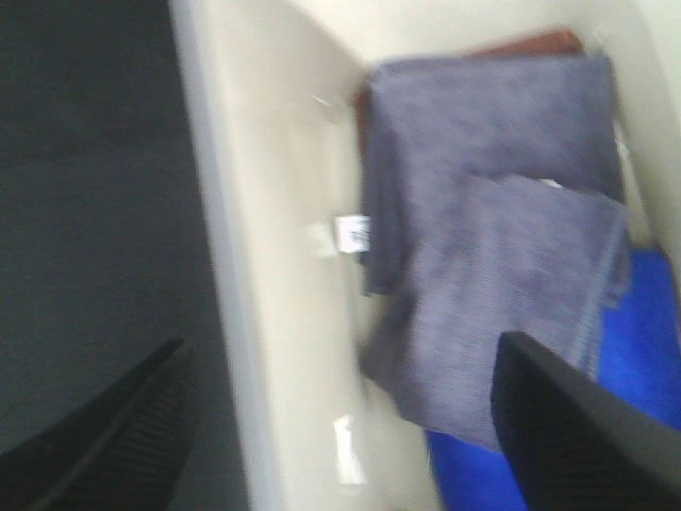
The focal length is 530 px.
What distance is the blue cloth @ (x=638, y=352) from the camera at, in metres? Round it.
0.35

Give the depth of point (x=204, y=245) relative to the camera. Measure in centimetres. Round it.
43

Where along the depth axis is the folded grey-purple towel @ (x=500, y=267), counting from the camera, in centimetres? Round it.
36

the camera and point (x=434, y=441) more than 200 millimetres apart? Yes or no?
yes

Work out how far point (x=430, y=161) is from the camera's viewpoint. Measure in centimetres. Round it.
39

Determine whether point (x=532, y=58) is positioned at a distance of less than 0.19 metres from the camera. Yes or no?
no

